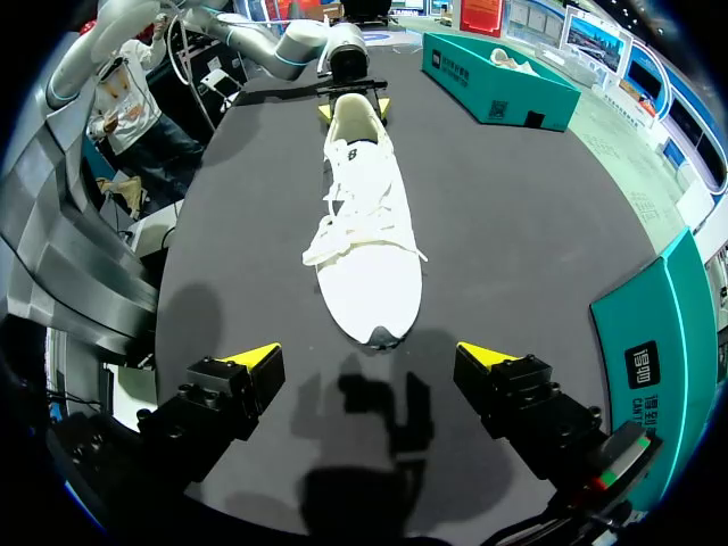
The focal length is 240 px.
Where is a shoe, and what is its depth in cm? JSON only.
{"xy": [362, 253], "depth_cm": 20.6}
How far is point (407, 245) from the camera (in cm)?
21.2
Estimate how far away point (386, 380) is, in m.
0.21
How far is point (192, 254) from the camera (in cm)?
30.0
